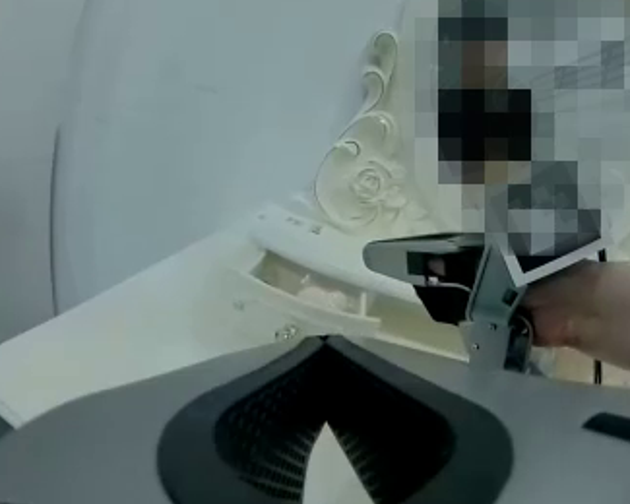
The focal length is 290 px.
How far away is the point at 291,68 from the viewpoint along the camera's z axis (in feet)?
1.41

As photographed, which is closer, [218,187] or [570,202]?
[570,202]

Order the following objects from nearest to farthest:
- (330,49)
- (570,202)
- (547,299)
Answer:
(570,202) → (547,299) → (330,49)

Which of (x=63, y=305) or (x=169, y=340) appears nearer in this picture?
(x=169, y=340)

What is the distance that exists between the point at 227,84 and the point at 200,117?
8.3 centimetres

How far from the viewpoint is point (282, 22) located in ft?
1.33

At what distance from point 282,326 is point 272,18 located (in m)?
0.49

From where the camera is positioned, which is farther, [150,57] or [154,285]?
[150,57]

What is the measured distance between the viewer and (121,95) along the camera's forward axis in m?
0.51

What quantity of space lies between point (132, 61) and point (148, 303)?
52.8 centimetres

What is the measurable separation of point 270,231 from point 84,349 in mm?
259

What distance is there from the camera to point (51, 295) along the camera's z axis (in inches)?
30.49

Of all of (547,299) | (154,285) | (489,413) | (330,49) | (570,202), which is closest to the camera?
(489,413)

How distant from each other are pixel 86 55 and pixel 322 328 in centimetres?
79.8

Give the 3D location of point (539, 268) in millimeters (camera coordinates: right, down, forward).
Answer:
(135, 14, 153)

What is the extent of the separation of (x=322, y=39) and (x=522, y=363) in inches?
19.84

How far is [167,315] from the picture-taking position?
320 millimetres

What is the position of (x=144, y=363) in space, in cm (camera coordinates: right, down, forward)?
(-15.9, 11.0, 25.3)

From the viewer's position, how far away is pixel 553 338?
0.574 ft

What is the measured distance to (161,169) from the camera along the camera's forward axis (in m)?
0.55

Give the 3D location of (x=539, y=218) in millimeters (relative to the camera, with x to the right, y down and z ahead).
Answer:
(135, -16, 150)

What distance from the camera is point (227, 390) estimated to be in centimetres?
7.4

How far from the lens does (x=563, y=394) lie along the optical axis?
2.40 inches
